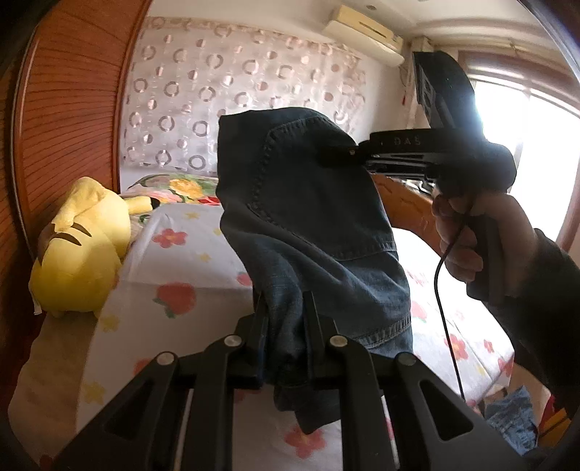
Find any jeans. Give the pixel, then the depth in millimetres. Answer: (312, 225), 174 mm
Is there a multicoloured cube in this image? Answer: no
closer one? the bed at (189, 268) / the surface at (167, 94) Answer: the bed at (189, 268)
